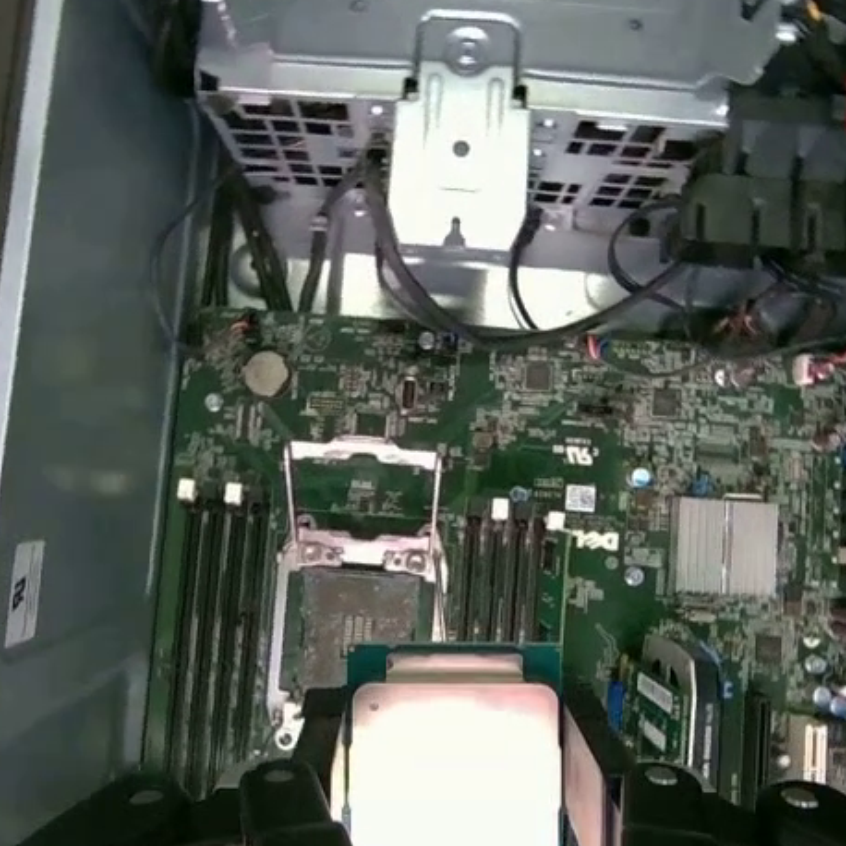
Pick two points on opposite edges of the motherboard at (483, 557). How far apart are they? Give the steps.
Actual size: about 30.3 cm
Endpoints: (163, 551), (843, 564)
Size in pixels = sqrt((843 - 163)^2 + (564 - 551)^2) = 680 px
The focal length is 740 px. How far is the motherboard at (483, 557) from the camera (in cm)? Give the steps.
Distance = focal length * actual size / size in pixels = 740 * 30.3 / 680 = 33.0 cm
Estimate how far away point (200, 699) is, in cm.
32.0
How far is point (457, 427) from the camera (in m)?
0.332
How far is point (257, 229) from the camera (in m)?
0.347
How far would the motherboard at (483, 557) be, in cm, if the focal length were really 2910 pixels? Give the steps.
Distance = focal length * actual size / size in pixels = 2910 * 30.3 / 680 = 129.7 cm
